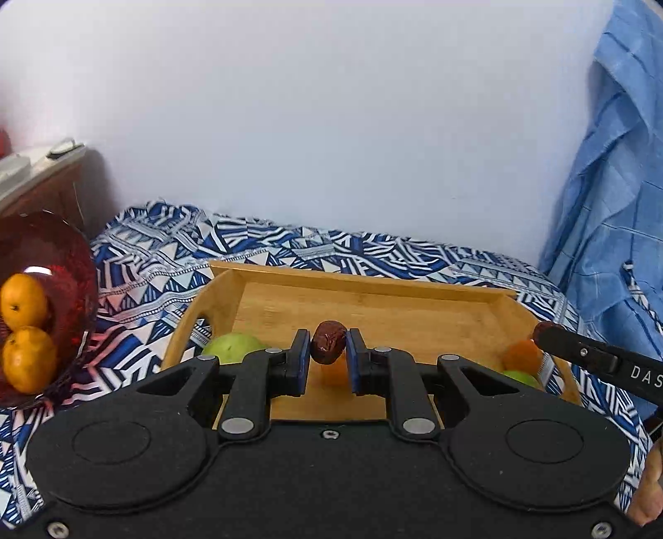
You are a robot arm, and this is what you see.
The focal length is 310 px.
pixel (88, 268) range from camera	24.0 cm
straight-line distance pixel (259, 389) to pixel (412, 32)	49.1 cm
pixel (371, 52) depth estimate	38.0 cm
